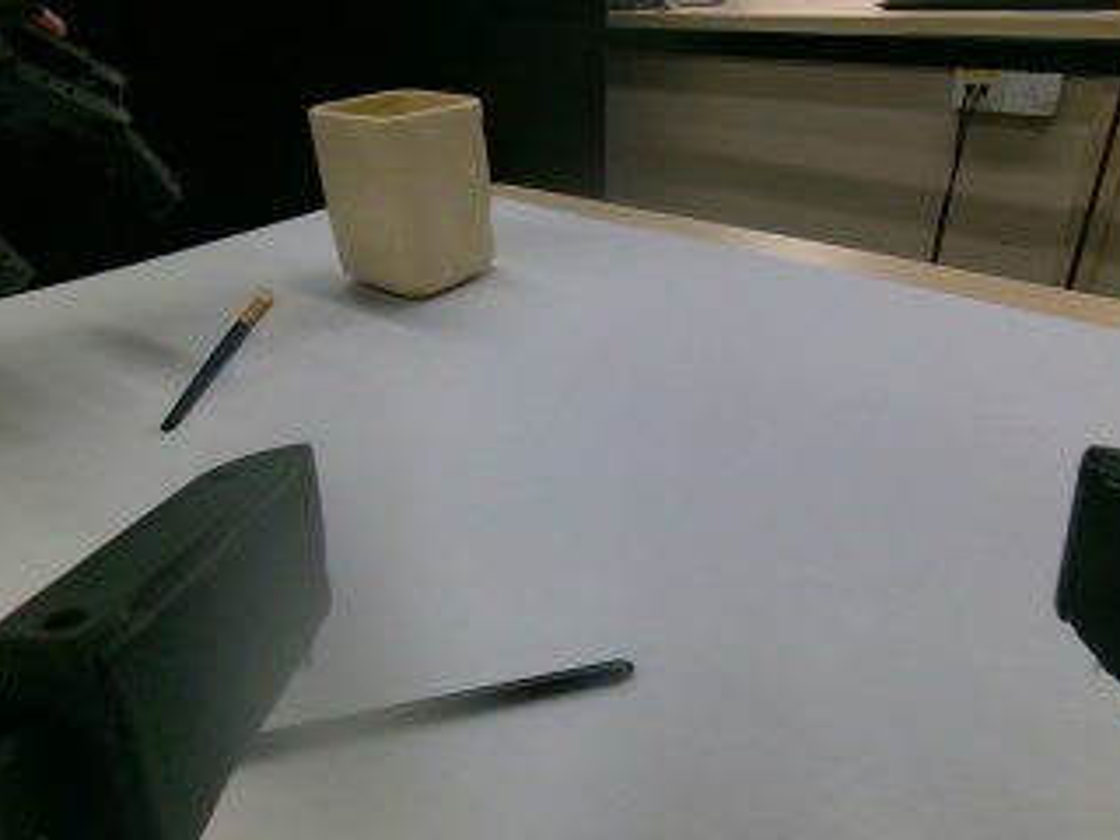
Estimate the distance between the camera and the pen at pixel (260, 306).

46.8 centimeters

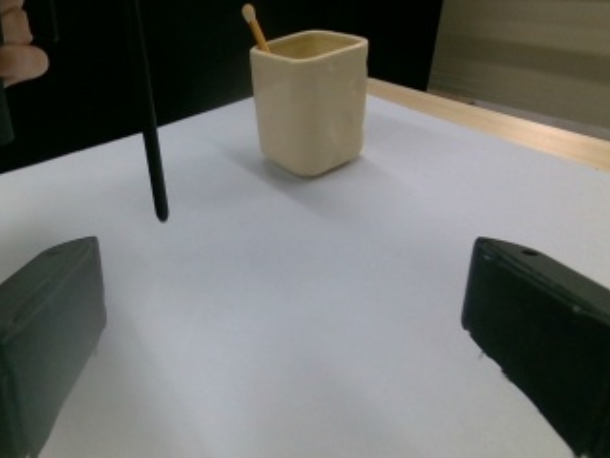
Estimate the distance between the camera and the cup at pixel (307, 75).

32.6 centimeters

